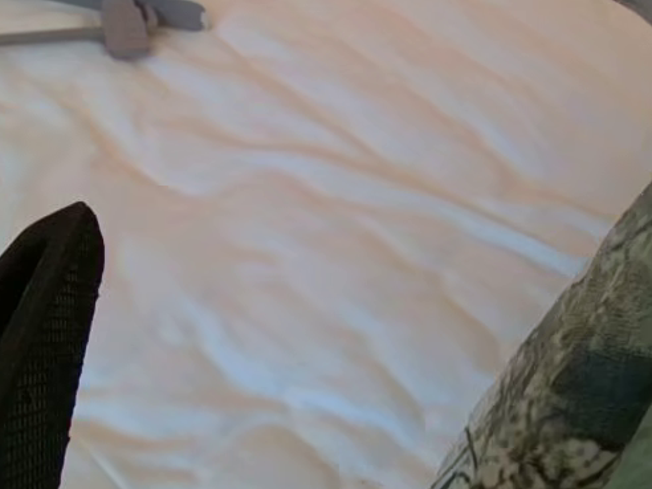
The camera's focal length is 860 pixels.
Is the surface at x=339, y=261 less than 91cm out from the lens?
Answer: yes
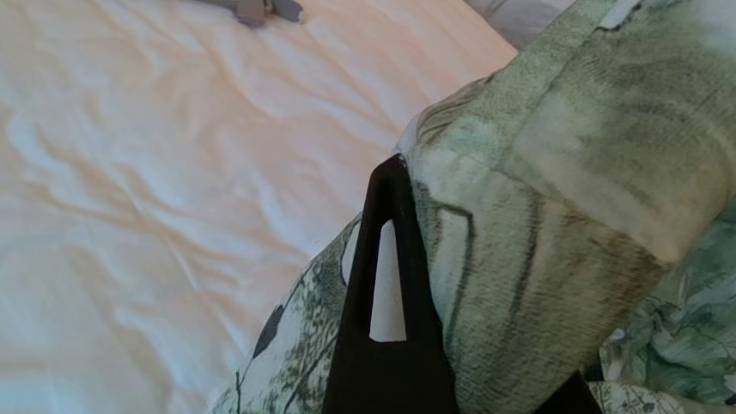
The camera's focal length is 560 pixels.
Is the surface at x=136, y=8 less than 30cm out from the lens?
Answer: no
